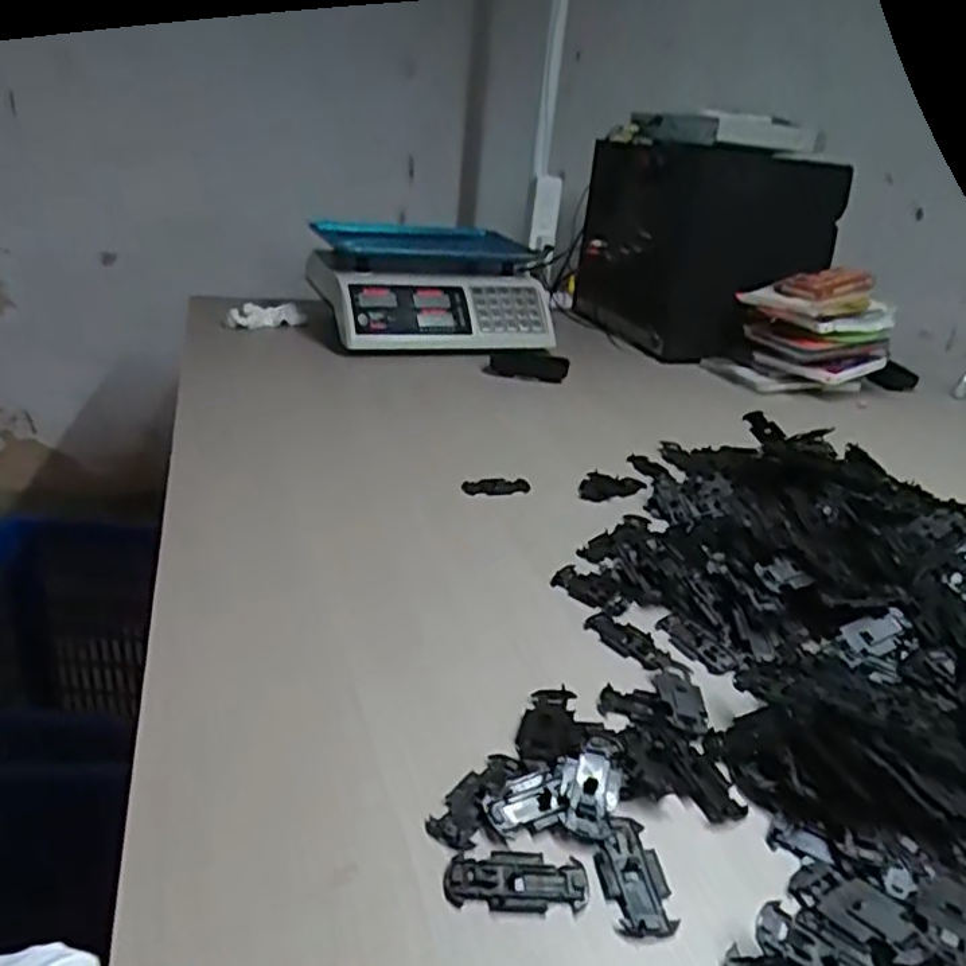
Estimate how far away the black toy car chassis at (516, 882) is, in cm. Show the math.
Opposite edges: (443, 878), (589, 886)
Actual span ~ 6.8 cm
Span in pixels = sqrt((589 - 443)**2 + (886 - 878)**2) = 146 px
Focal length ~ 800 px
Depth = focal length * actual span / span in pixels = 800 * 6.8 / 146 = 37.3 cm
